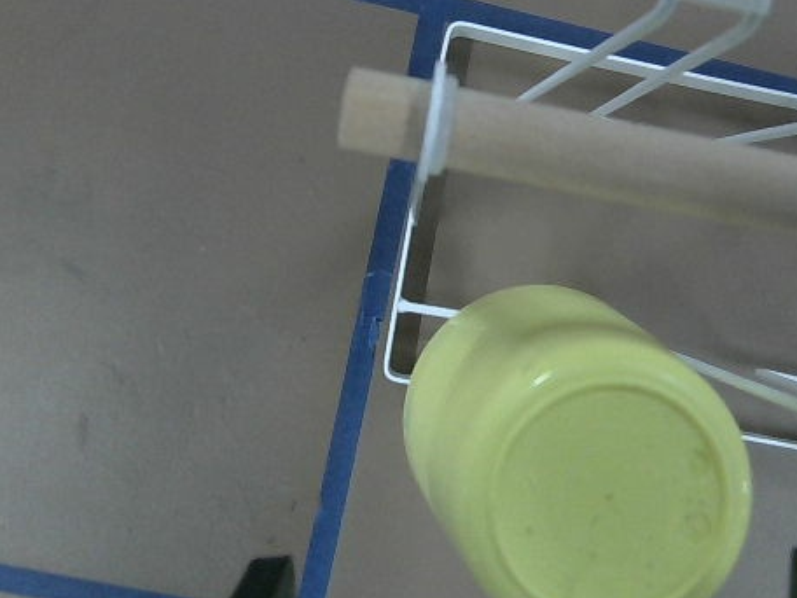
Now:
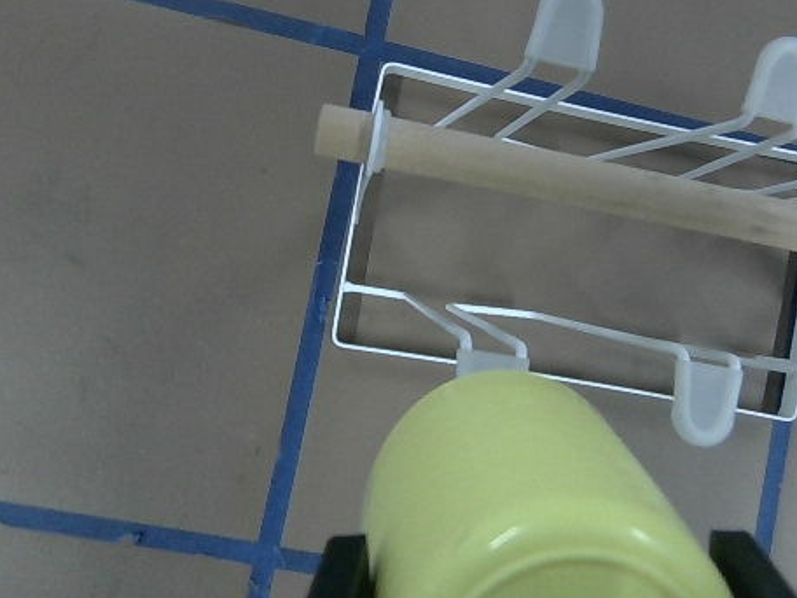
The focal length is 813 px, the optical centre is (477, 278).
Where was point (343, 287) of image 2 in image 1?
[398, 306]
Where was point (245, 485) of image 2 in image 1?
[278, 547]
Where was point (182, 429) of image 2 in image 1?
[202, 478]
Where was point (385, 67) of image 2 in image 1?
[451, 28]
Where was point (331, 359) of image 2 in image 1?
[382, 395]
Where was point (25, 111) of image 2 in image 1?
[14, 88]
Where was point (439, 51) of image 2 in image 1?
[520, 8]
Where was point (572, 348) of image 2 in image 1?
hidden
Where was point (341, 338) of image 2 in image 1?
[395, 369]
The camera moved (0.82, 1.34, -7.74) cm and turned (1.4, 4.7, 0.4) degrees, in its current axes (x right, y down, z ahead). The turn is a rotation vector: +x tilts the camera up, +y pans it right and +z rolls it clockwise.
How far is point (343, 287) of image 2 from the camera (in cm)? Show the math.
Same point in image 1: (398, 306)
Lens distortion: small
With the camera's turn undone = (398, 306) rotated by (-1.4, -4.7, -0.4) degrees = (330, 327)
Disparity in y = 327 - 287 = 40 px
Pixels from centre = 327 - 278 = 49 px
Depth = (focal length * move down - pixels from centre * move ahead) / disparity = (813 * 1.34 - 49 * (-7.74)) / 40 = (1089.42 - (-379.26)) / 40 = 1468.68 / 40 = 36.7 cm
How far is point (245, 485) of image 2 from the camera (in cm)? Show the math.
Same point in image 1: (278, 547)
Lens distortion: small
With the camera's turn undone = (278, 547) rotated by (-1.4, -4.7, -0.4) degrees = (206, 578)
Disparity in y = 578 - 485 = 93 px
Pixels from centre = 578 - 278 = 300 px
Depth = (focal length * move down - pixels from centre * move ahead) / disparity = (813 * 1.34 - 300 * (-7.74)) / 93 = (1089.42 - (-2322)) / 93 = 3411.42 / 93 = 36.7 cm
